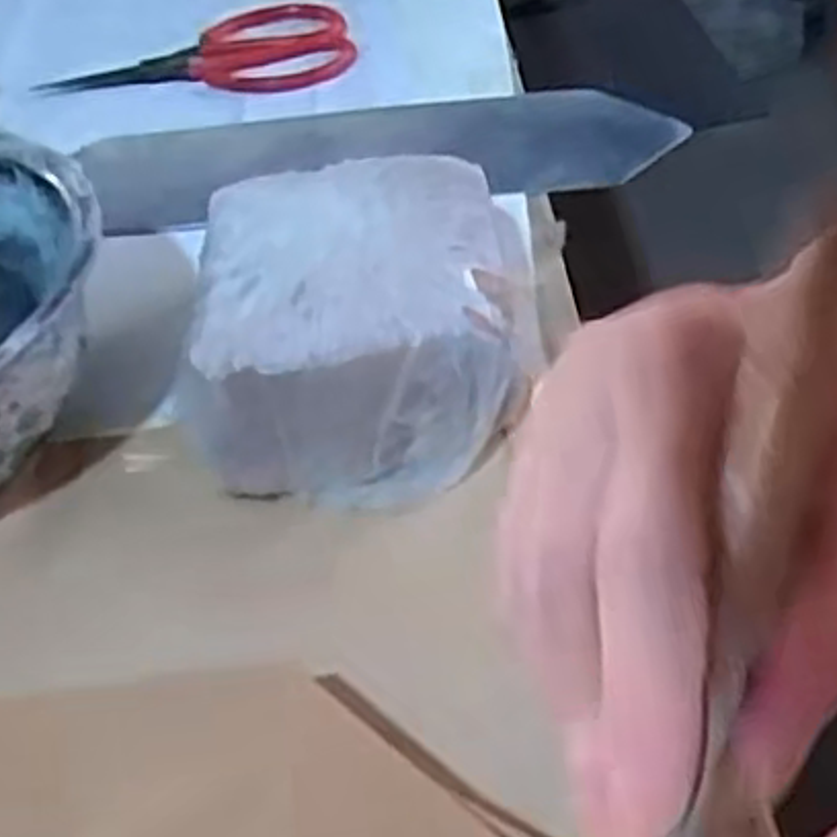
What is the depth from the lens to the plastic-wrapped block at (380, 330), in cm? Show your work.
Opposite edges: (184, 345), (542, 343)
True size across the view ≈ 14.0 cm
Size in pixels = sqrt((542 - 184)^2 + (345 - 343)^2) = 358 px
Focal length ≈ 1230 px
Distance = focal length * true size / size in pixels = 1230 * 14.0 / 358 = 48.1 cm
